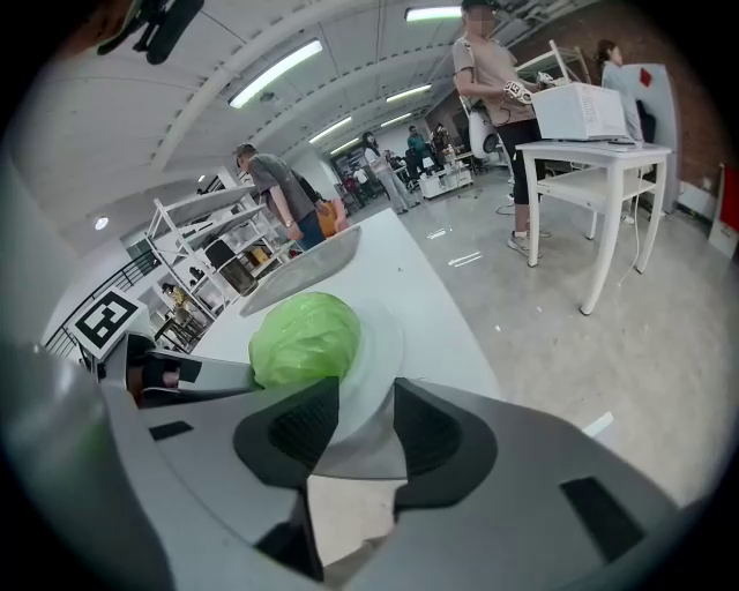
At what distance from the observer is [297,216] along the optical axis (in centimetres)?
123.6

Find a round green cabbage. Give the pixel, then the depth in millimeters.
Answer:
[305,337], 109 millimeters

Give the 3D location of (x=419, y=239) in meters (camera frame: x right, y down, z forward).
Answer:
(0.649, -0.637, 2.037)

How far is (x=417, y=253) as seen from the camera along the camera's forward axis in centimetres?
23.0

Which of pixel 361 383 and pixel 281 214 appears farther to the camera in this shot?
pixel 281 214

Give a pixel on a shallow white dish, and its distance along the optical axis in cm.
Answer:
(380, 348), 13.6 cm

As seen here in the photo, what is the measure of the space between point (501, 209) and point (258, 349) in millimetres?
2536

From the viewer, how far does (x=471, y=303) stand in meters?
1.028

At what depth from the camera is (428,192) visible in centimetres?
297.6

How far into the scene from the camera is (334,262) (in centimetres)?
34.8

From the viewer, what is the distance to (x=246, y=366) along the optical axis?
12.8 cm

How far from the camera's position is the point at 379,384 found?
0.112 metres

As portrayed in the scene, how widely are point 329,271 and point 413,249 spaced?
0.152 meters

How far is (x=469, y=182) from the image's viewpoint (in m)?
2.795

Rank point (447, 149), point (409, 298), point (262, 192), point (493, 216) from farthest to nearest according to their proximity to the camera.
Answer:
point (447, 149)
point (493, 216)
point (262, 192)
point (409, 298)

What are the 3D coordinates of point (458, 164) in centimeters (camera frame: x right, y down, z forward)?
(172.2, -237.4, 260.0)

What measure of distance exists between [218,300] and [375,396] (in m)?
2.427

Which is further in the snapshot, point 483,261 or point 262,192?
point 483,261

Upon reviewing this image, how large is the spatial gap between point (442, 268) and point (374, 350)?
146.3 cm
